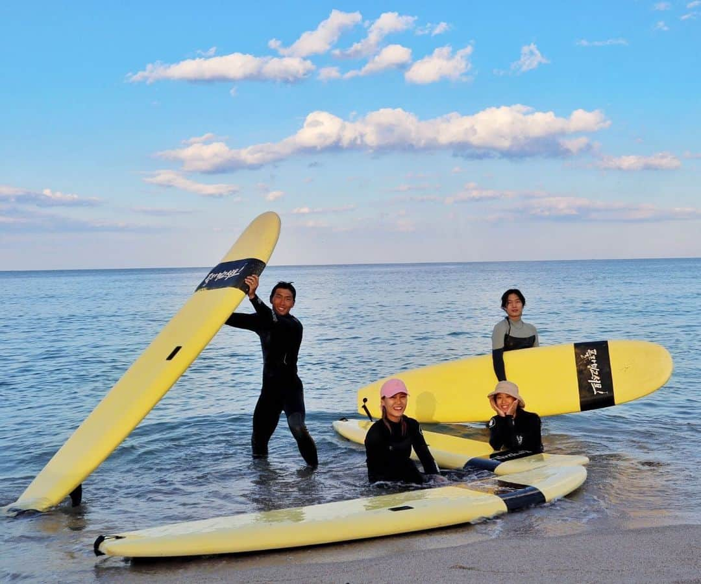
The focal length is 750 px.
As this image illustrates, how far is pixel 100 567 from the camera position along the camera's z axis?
416 centimetres

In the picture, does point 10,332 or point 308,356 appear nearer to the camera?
point 308,356

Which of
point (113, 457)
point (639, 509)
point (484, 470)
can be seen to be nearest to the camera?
point (639, 509)

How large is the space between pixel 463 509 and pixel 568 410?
3.72m

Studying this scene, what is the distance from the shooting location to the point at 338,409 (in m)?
9.71

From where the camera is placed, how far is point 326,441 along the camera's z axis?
25.8ft

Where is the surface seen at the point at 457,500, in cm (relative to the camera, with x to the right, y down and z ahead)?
(68, 132, 476)

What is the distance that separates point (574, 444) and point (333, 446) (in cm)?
239

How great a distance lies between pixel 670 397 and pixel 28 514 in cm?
784

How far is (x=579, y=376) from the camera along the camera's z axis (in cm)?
806

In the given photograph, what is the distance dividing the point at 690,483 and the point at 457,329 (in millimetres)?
15900

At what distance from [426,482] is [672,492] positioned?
1.76 metres

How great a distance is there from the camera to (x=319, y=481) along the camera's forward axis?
20.5 feet

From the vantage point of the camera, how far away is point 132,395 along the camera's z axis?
226 inches

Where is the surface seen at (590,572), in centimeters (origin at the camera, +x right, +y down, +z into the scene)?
(117, 137, 365)

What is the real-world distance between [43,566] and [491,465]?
3318mm

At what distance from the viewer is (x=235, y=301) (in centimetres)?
625

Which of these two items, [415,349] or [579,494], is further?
[415,349]

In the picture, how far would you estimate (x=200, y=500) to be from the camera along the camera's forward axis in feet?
19.1

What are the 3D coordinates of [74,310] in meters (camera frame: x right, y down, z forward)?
(-13.32, 0.91, 36.16)

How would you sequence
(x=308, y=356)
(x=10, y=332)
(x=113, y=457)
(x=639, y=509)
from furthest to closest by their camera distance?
(x=10, y=332) → (x=308, y=356) → (x=113, y=457) → (x=639, y=509)

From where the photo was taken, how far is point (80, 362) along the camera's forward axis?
1570 centimetres
